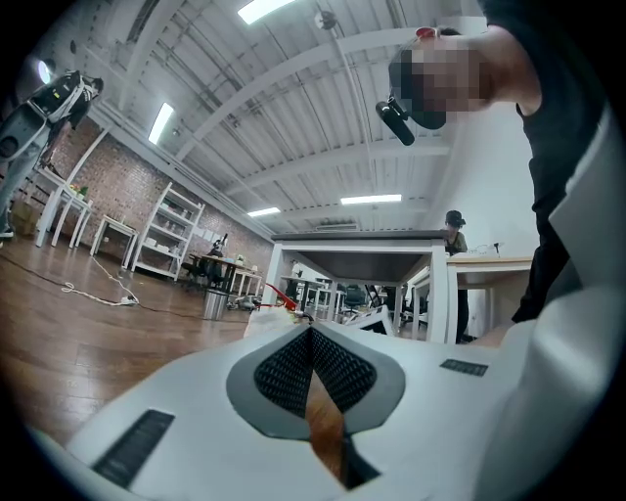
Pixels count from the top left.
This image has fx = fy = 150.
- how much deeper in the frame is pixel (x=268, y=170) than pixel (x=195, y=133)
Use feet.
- 3.9 ft
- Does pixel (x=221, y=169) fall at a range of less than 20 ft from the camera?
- yes
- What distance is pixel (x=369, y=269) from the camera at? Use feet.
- 3.4 ft
